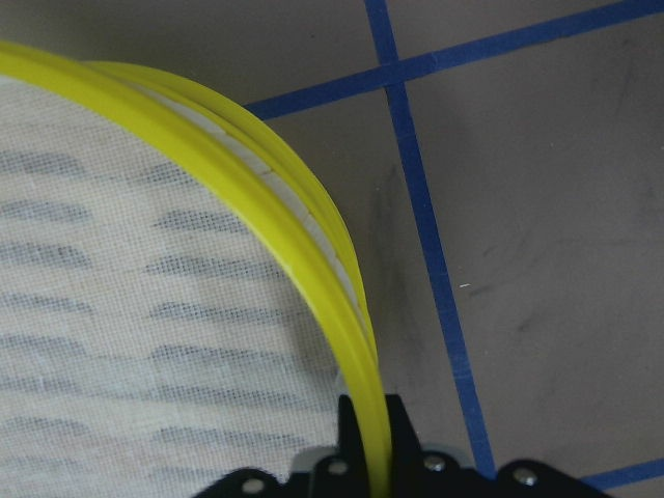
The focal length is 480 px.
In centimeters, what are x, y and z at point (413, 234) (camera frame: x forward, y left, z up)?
(24.8, -3.9, 0.6)

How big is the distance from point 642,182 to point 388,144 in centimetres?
13.1

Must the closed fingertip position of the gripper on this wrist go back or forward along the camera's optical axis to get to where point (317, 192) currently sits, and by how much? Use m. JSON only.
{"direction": "forward", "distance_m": 0.055}

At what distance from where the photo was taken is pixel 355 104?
242 millimetres

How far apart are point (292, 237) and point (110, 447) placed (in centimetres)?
12.1

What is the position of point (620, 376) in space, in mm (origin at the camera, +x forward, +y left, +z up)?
(254, -150, -69)

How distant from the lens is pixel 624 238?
246mm

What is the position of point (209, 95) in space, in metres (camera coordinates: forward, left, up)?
(0.203, 0.055, 0.064)

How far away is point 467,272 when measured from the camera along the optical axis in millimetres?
250

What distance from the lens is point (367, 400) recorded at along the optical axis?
121mm

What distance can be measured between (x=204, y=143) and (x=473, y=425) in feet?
0.710

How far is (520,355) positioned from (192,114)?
0.209m

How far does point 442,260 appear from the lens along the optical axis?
0.819 feet

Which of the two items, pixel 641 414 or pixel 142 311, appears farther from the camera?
pixel 641 414

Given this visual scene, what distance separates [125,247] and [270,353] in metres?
0.060

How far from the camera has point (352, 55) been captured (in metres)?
0.240

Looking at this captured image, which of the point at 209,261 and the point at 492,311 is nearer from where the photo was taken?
the point at 209,261

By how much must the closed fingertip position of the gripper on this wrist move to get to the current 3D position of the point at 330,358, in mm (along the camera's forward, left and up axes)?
(1, 13, 22)

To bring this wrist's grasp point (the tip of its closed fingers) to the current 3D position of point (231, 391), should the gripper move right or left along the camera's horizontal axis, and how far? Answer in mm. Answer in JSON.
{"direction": "left", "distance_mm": 48}

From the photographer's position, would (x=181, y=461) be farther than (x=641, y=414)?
No

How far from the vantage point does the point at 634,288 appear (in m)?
0.249

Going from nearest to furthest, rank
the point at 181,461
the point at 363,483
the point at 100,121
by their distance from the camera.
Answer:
the point at 363,483
the point at 100,121
the point at 181,461

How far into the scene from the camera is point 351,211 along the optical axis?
0.248 m

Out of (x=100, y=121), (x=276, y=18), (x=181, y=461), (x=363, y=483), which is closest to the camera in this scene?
(x=363, y=483)

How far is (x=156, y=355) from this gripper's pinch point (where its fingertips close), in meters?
0.077

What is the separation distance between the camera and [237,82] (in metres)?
0.242

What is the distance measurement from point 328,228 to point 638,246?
17.2cm
